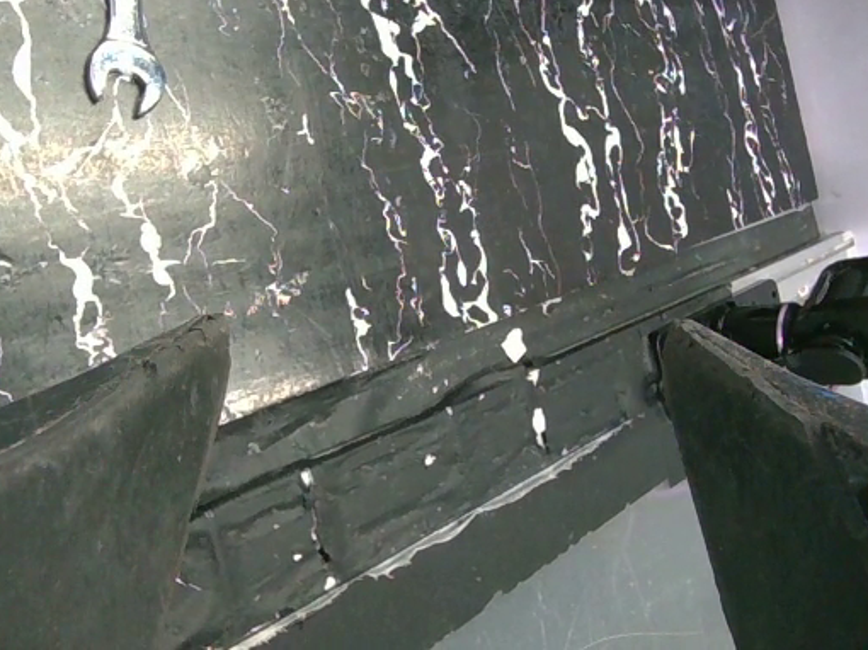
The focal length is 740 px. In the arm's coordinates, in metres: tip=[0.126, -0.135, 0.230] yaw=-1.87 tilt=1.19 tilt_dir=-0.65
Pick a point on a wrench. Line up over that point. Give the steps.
Wrench: at (125, 58)
Going straight down, the gripper lands at: (114, 358)
Gap right in the picture ≈ -0.008 m
Gap up in the picture ≈ 0.134 m
Picture right, in the arm's axes = (cos(yaw), sin(yaw)) = (cos(-1.87), sin(-1.87)) = (-0.295, -0.956)
Picture up, in the arm's axes = (-sin(yaw), cos(yaw)) = (0.956, -0.295)
Move = gap right × picture right + gap up × picture up = -0.008 × (-0.295, -0.956) + 0.134 × (0.956, -0.295) = (0.130, -0.032) m
New position = tip + move = (0.126, -0.135) + (0.130, -0.032) = (0.256, -0.167) m
Distance to move = √(0.130² + (-0.032)²) = 0.134 m
Lined up to begin with (within 0.02 m)? 0.134 ≥ 0.02, so no
